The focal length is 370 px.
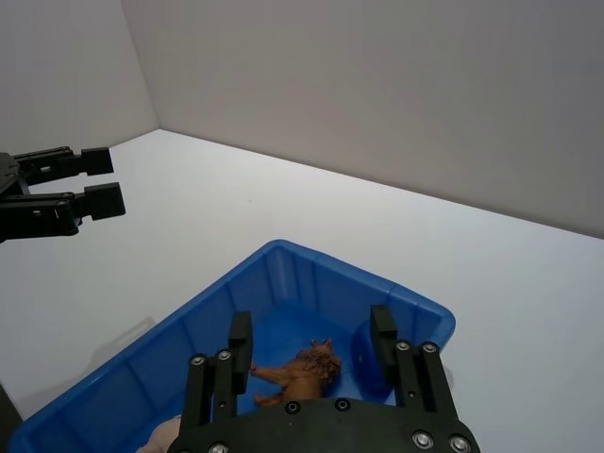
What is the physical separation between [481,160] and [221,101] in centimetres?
48.8

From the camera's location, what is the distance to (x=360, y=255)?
1.445 feet

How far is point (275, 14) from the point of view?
1.798 ft

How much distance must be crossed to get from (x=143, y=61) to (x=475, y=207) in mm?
747

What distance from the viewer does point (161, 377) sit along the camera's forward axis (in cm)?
28.5

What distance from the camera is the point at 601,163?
0.388 metres

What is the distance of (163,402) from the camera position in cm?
29.4

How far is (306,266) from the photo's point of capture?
13.31 inches

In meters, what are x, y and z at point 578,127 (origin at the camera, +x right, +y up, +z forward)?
(0.291, 0.104, 0.385)

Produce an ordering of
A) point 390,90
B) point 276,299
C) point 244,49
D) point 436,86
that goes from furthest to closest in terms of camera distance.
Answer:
1. point 244,49
2. point 390,90
3. point 436,86
4. point 276,299

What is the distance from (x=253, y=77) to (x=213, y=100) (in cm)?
13.3

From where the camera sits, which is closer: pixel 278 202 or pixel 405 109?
pixel 405 109

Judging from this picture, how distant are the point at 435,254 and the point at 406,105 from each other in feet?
0.672

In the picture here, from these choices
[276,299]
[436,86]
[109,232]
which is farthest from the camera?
[109,232]

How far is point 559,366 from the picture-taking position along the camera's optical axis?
298mm

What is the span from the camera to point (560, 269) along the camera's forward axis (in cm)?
38.5

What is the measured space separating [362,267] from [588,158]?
0.267 metres

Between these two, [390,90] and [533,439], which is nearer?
[533,439]

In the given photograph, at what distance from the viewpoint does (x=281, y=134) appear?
26.22 inches

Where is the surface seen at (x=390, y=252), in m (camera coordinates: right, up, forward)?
(0.106, -0.030, 0.437)

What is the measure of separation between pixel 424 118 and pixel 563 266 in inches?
9.39

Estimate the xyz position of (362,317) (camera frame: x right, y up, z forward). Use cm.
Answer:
(5.3, -7.7, 31.8)

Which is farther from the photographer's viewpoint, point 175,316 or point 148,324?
point 148,324
